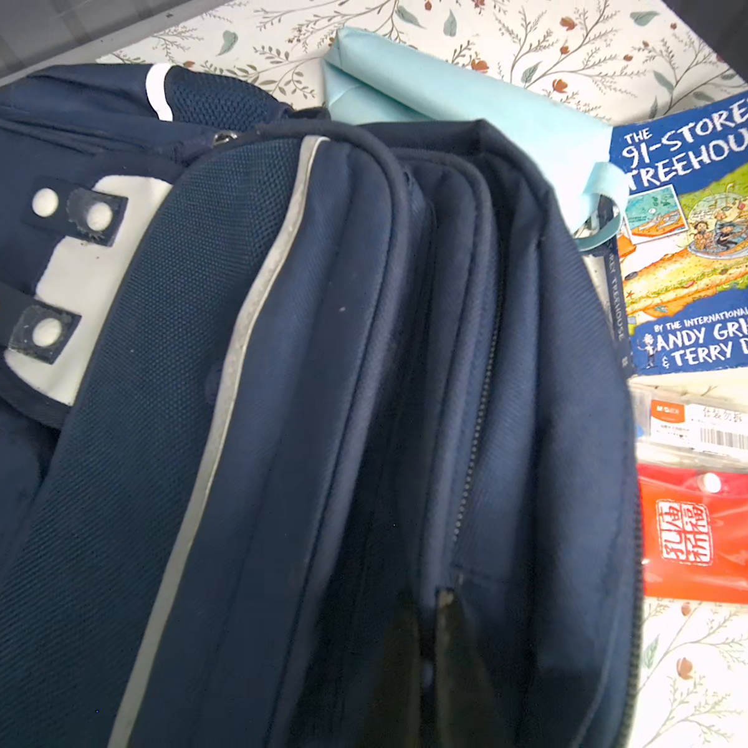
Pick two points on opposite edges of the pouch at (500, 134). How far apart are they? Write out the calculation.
Actual span ~ 23.9 cm
Edges: (328, 52), (628, 195)
Span in the image = sqrt((628 - 328)**2 + (195 - 52)**2) = 332 px
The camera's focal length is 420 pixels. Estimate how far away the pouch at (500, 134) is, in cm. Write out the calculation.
Depth = focal length * actual span / span in the image = 420 * 23.9 / 332 = 30.2 cm
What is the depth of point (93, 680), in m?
0.121
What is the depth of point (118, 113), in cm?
26.5
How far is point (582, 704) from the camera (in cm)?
8.3
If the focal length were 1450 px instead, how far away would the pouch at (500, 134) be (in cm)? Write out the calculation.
Depth = focal length * actual span / span in the image = 1450 * 23.9 / 332 = 104.4 cm
